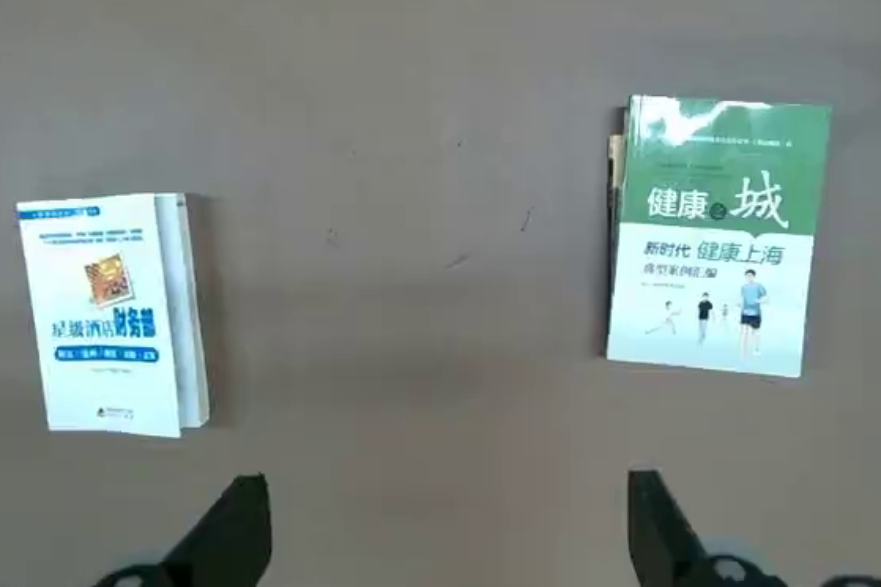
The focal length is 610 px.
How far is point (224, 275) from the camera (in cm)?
62.1
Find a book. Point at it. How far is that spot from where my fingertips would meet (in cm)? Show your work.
Where the fingertips would meet: pixel (454, 475), depth ~ 15.6 cm
Book: pixel (717, 186), depth ~ 53.7 cm
Forward = object depth - fingertip depth = 53.7 - 15.6 = 38.1 cm
Right of the fingertips ~ 21.2 cm
Down from the fingertips ~ -12.0 cm
Straight-line distance = sqrt(forward**2 + right**2 + down**2) = sqrt(38.1**2 + 21.2**2 + (-12.0)**2) = 45.2 cm
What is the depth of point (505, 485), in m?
0.621
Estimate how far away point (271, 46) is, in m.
0.596
